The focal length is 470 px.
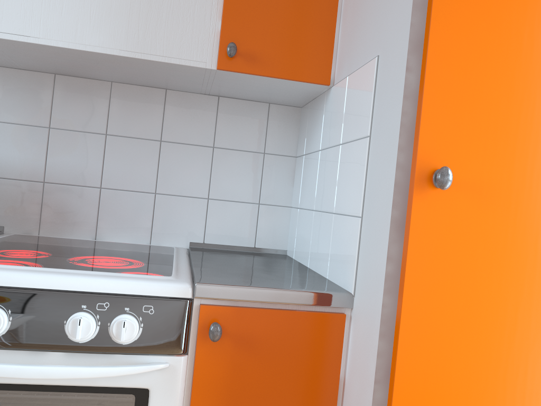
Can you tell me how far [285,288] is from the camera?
1.06 meters

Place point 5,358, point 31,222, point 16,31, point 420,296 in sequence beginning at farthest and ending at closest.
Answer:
1. point 31,222
2. point 16,31
3. point 5,358
4. point 420,296

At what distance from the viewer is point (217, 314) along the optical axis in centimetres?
102

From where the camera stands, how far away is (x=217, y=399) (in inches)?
40.4

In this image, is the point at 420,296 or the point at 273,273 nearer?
the point at 420,296

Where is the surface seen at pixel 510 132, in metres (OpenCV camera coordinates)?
(0.45, -0.12, 0.84)

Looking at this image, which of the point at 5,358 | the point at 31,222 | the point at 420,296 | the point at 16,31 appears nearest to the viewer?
the point at 420,296

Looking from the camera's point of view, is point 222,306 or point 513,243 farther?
point 222,306

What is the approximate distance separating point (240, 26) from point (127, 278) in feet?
2.54

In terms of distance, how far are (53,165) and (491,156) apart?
53.1 inches

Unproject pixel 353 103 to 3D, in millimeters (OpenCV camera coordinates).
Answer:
(248, -240, 1192)

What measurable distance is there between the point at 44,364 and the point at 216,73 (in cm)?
88

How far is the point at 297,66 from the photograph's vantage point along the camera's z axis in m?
1.36

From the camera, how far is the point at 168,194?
1.66 metres

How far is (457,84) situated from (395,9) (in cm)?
28

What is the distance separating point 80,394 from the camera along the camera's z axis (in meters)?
0.98

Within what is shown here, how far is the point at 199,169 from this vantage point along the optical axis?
168 cm

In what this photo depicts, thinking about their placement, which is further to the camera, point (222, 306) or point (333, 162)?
point (333, 162)

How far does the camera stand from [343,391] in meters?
1.08

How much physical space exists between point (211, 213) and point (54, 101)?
2.16 ft

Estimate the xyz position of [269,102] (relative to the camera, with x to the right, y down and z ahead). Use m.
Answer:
(0.05, -0.35, 1.71)

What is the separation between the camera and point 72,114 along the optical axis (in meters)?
1.60

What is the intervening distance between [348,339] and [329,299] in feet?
0.35
